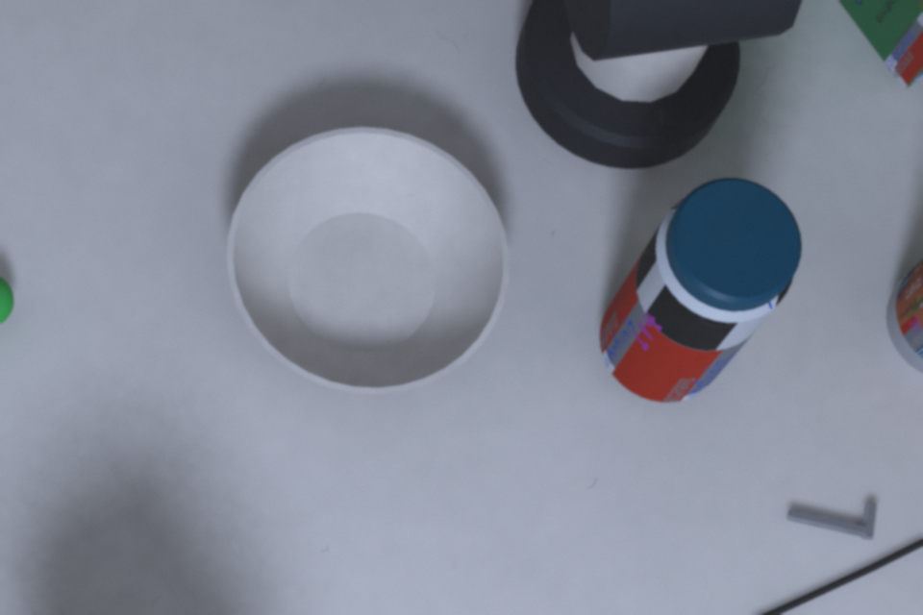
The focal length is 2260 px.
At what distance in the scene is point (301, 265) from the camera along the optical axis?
3.544 feet

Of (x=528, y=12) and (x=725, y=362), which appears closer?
(x=725, y=362)

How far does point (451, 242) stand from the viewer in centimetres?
108.6

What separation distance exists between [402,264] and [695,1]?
0.651 feet

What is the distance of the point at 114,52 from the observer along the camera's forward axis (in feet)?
3.630

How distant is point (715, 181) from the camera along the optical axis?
3.172 feet

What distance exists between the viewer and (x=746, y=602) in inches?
41.81

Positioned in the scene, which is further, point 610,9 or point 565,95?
point 565,95

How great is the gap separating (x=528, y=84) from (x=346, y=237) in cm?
11.9

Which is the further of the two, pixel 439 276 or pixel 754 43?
pixel 754 43

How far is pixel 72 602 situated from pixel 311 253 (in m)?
0.201

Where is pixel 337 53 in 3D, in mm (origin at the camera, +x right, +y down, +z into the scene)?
(-62, -127, 1123)

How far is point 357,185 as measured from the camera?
108.9cm

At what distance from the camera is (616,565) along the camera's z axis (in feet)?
3.474

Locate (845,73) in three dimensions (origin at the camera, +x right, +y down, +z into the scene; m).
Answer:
(0.198, -0.120, 1.161)

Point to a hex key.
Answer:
[838,524]

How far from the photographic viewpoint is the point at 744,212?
963 mm

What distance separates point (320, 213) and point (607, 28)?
0.590 feet
